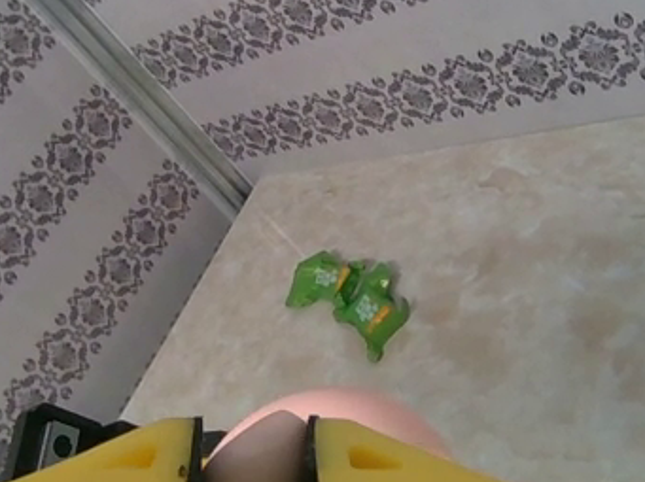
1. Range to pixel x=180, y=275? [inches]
37 in
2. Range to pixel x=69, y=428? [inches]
8 in
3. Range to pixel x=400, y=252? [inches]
28 in
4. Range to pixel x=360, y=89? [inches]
30 in
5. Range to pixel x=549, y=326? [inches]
22 in
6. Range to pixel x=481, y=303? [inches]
24 in
